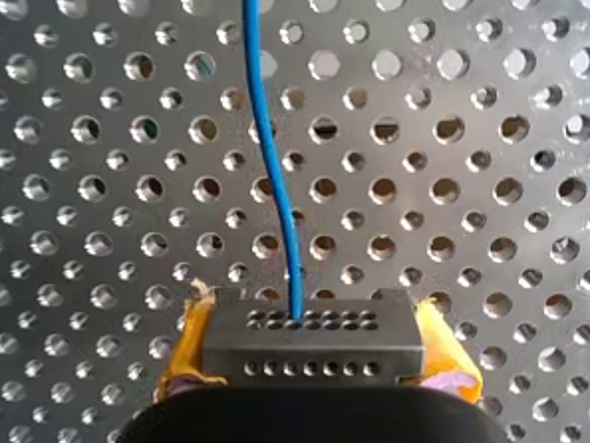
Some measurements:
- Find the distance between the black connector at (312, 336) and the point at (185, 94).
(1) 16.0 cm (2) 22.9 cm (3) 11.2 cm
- 3
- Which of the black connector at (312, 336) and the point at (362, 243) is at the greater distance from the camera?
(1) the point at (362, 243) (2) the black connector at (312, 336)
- 1
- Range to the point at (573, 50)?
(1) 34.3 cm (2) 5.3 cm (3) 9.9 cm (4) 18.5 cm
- 4
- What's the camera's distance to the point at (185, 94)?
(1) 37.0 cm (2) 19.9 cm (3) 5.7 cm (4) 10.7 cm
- 2
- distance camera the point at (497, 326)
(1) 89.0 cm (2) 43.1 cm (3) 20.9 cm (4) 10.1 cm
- 3
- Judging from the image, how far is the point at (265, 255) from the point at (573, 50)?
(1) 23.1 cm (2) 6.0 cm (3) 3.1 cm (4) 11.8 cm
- 4
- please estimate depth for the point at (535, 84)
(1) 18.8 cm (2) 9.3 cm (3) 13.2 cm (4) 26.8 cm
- 1
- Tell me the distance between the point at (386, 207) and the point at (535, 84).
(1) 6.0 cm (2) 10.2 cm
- 1
